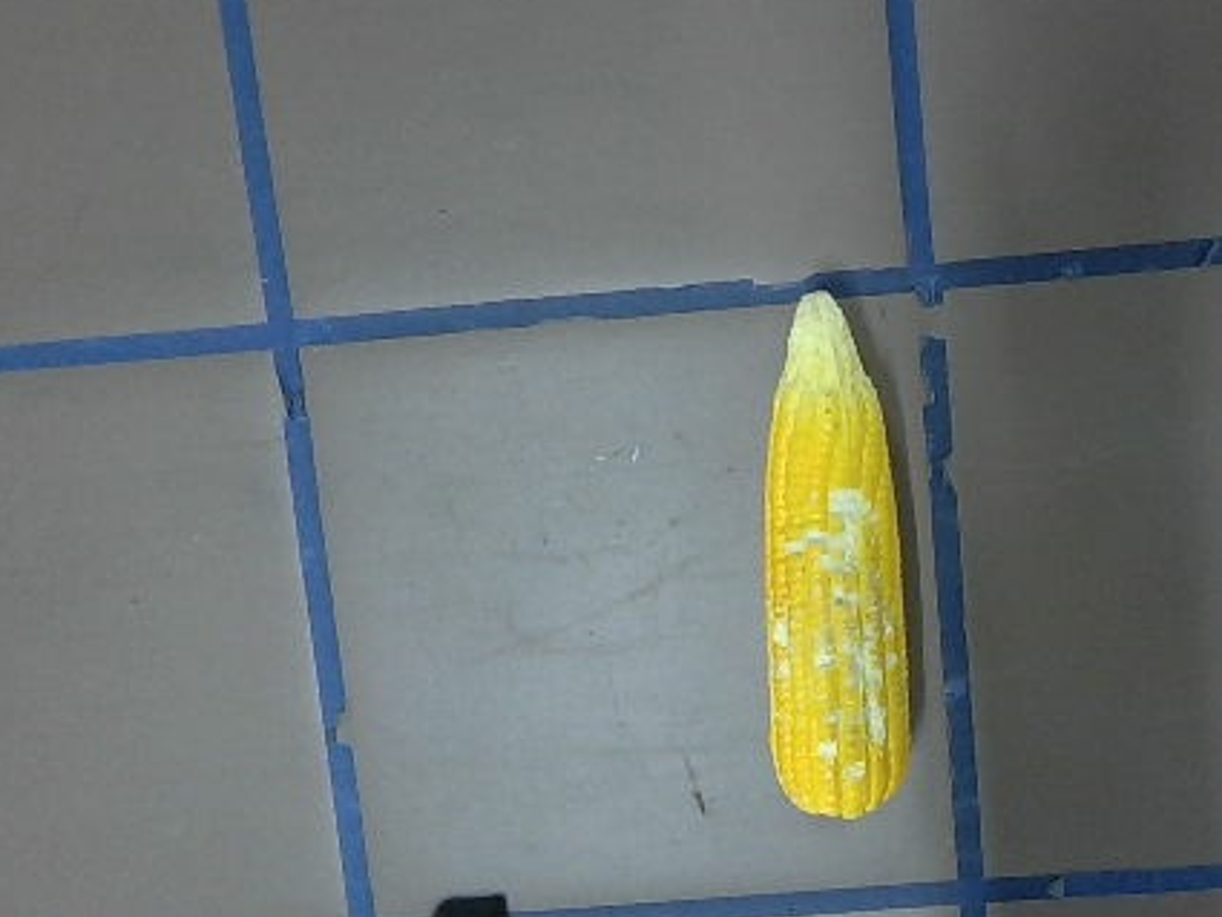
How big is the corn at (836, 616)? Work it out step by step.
Actual size ≈ 17.9 cm
Edge pixels: (823, 293), (844, 816)
Size in pixels = √((844 - 823)² + (816 - 293)²) = 523 px
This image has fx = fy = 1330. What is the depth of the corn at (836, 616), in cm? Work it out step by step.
Depth = focal length · actual size / size in pixels = 1330 · 17.9 / 523 = 45.5 cm
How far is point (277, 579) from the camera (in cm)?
50.1
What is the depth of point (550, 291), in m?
0.48
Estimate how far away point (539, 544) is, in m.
0.50
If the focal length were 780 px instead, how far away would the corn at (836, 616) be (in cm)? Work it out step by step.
Depth = focal length · actual size / size in pixels = 780 · 17.9 / 523 = 26.7 cm
